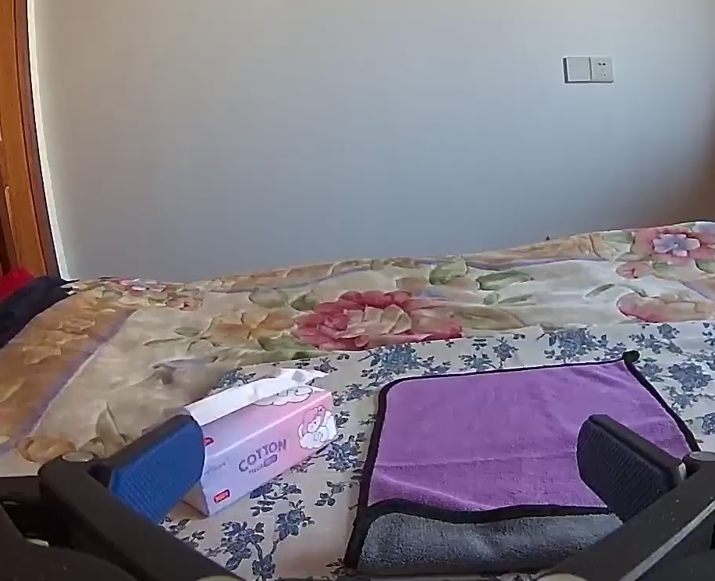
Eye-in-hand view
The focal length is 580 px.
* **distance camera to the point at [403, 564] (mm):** 344
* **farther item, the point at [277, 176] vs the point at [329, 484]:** point at [277, 176]
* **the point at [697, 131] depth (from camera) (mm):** 1700
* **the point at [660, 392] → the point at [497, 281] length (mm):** 502
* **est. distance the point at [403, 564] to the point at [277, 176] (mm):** 1638
